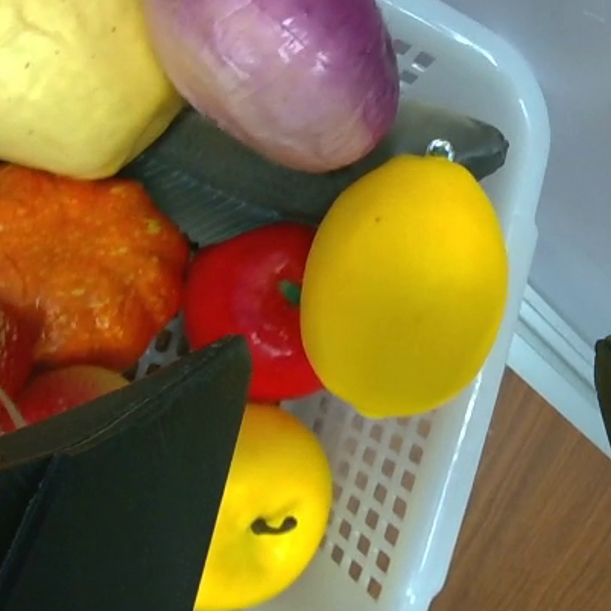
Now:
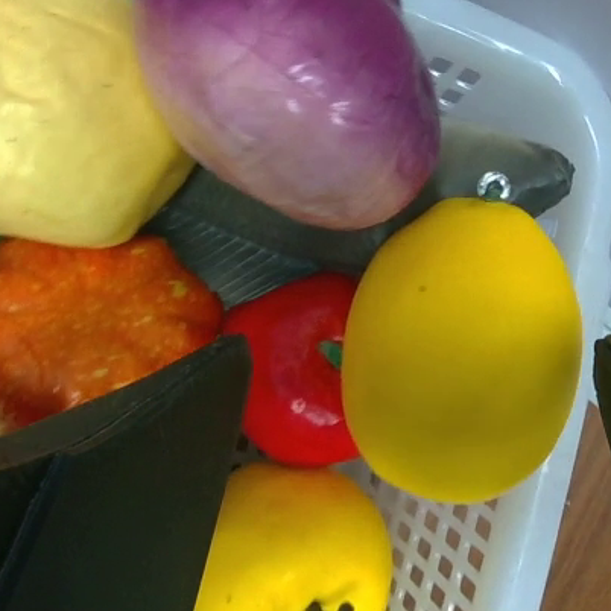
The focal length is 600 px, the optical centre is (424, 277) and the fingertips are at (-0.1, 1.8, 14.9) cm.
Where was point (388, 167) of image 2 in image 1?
[356, 113]
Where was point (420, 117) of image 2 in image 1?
[384, 77]
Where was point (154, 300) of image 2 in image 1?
[130, 234]
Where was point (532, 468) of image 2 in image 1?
[462, 386]
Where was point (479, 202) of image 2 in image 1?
[428, 158]
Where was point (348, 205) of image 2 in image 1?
[321, 143]
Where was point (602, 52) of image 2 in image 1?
[537, 47]
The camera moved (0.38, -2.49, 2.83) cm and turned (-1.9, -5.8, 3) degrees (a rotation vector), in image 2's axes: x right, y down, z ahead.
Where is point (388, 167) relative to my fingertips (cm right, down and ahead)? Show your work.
In image 1: (356, 113)
Lens distortion: small
With the camera's turn undone = (356, 113) rotated by (1.9, 5.8, -3) degrees = (408, 95)
Shift in y = 95 - 167 = -72 px
Pixels from centre = 95 - 277 = -182 px
Depth = (focal length * move down - pixels from centre * move ahead) / shift = (600 * (-2.49) - (-182) * 2.83) / (-72) = (-1494 - (-515.06)) / (-72) = -978.94 / (-72) = 13.6 cm
Right of the camera = (x - centre x) * depth / focal length = (388 - 424) * 13.6 / 600 = -0.8 cm
Down from the camera = (y - centre y) * depth / focal length = (167 - 277) * 13.6 / 600 = -2.5 cm
Offset = (right, down, depth) - fingertips = (-0.8, -2.5, 13.6) - (-0.1, 1.8, 14.9) = (-0.7, -4.3, -1.3) cm
Between the fingers? no
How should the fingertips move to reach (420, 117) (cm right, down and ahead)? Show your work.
In image 1: (384, 77)
Lens distortion: small
With the camera's turn undone = (384, 77) rotated by (1.9, 5.8, -3) degrees = (434, 56)
Shift in y = 56 - 117 = -61 px
Pixels from centre = 56 - 277 = -221 px
Depth = (focal length * move down - pixels from centre * move ahead) / shift = (600 * (-2.49) - (-221) * 2.83) / (-61) = (-1494 - (-625.43)) / (-61) = -868.57 / (-61) = 14.2 cm
Right of the camera = (x - centre x) * depth / focal length = (420 - 424) * 14.2 / 600 = -0.1 cm
Down from the camera = (y - centre y) * depth / focal length = (117 - 277) * 14.2 / 600 = -3.8 cm
Offset = (right, down, depth) - fingertips = (-0.1, -3.8, 14.2) - (-0.1, 1.8, 14.9) = (0.0, -5.6, -0.7) cm
Between the fingers? no
